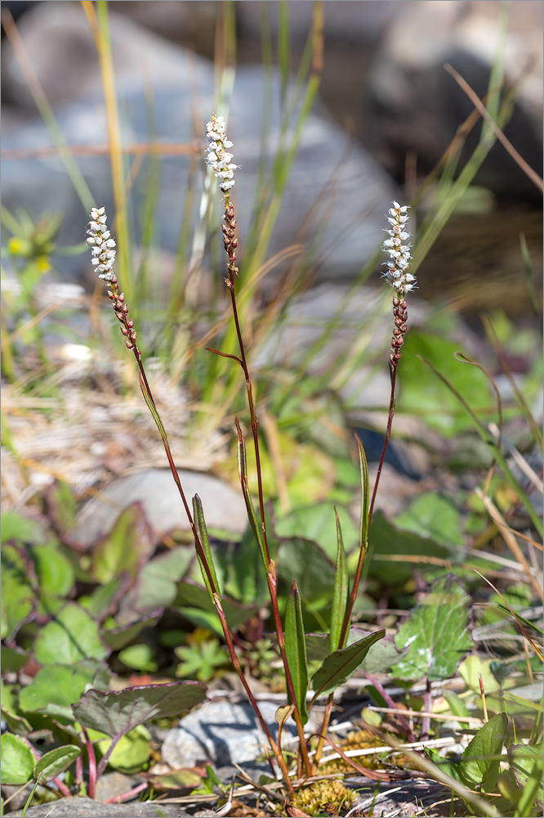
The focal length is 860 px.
<question>How wide does the flower cluster at (398, 274) measure? [metres] Number only.</question>
<answer>0.008</answer>
<question>In the actual world, the tall grass blade at (492, 449) is how far from the flower cluster at (398, 274)? [metres] Number only.</question>
<answer>0.114</answer>
<question>Please tell me the depth of the flower cluster at (398, 274) as seen from the camera. [metres] Number only.</question>
<answer>0.209</answer>
